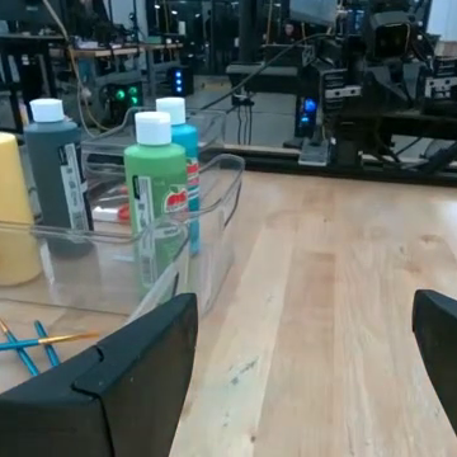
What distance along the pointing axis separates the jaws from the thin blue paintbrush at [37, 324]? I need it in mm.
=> 198 millimetres
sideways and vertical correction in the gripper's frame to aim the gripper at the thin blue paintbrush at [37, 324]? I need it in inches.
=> 7.9 inches to the left; 5.2 inches down
